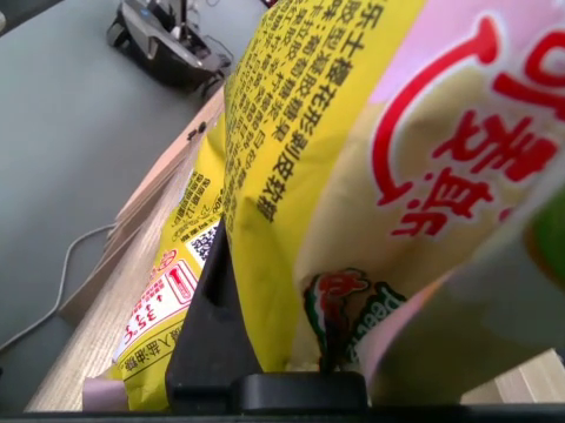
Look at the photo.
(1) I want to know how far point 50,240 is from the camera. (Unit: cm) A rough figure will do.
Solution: 113
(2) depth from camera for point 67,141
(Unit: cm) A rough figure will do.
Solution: 140
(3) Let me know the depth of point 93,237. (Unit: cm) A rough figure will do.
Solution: 125
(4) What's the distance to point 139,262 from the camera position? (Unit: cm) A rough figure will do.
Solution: 45
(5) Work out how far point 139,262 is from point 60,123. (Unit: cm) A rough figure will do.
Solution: 125
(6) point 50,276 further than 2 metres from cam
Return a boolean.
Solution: false
